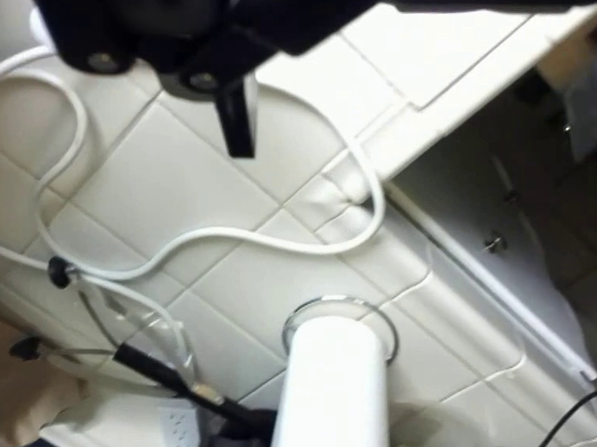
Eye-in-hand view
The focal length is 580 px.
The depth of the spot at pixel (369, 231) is 46.6 cm.
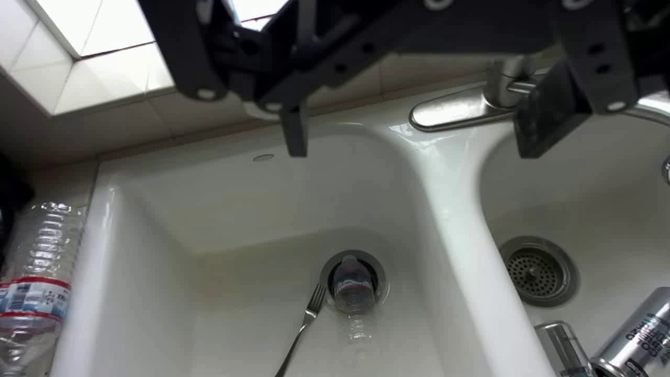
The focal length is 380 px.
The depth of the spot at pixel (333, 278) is 45.8 cm.
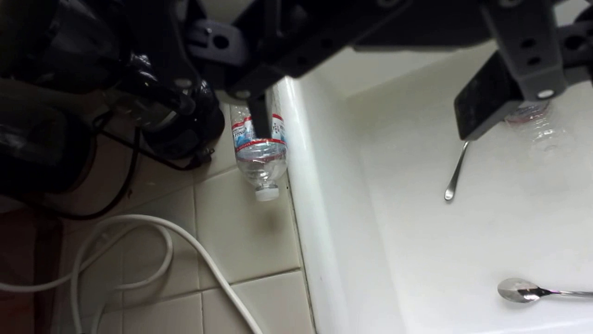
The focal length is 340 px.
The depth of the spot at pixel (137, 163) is 52.7 cm.
